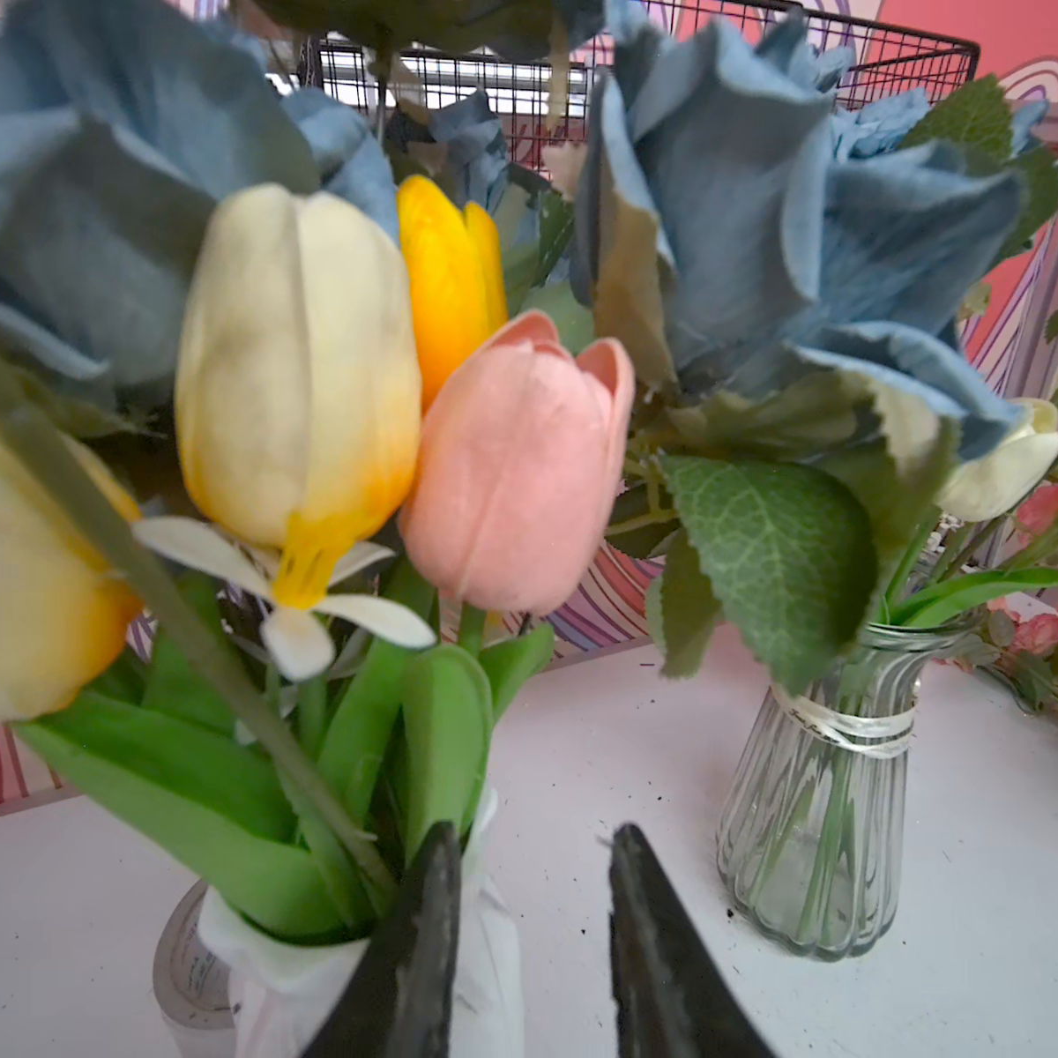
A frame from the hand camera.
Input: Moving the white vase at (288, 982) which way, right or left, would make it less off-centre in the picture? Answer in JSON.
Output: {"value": "right"}
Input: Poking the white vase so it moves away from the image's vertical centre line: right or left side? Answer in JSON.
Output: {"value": "right"}
